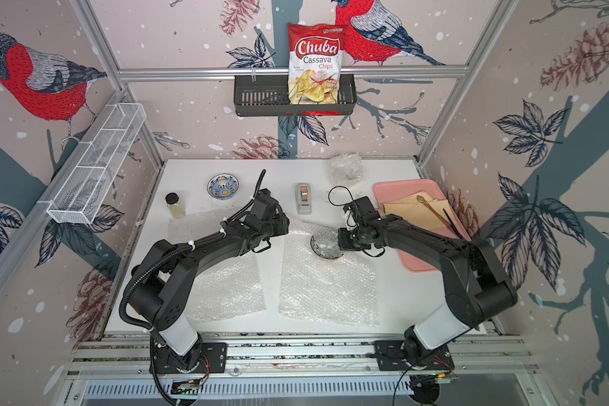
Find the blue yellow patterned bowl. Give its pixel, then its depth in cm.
(221, 186), 111.8 cm
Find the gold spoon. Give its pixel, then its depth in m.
(419, 197), 1.083 m
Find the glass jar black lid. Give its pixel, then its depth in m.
(177, 211), 1.013 m
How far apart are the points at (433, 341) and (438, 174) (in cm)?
74.1
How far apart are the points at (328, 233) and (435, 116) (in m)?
0.66
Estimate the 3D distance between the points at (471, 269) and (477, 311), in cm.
9.0
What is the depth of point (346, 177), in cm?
107.4
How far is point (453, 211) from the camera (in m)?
1.04
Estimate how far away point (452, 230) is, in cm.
100.4
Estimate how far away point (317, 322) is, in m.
0.81
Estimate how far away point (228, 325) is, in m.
0.81
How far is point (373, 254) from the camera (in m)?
0.78
